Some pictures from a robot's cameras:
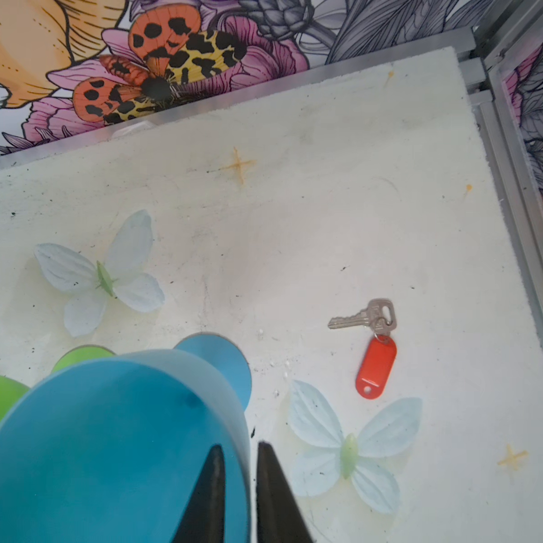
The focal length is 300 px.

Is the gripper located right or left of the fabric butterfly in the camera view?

right

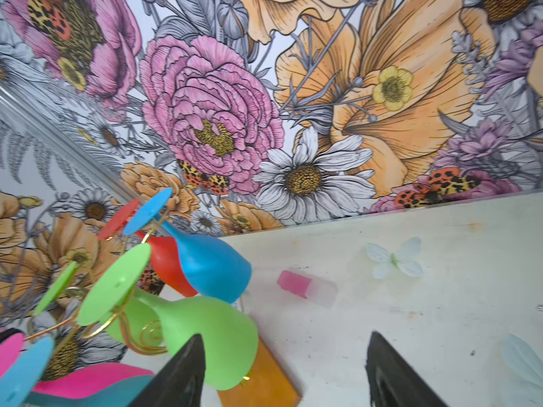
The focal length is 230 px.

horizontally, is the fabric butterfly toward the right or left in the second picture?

right

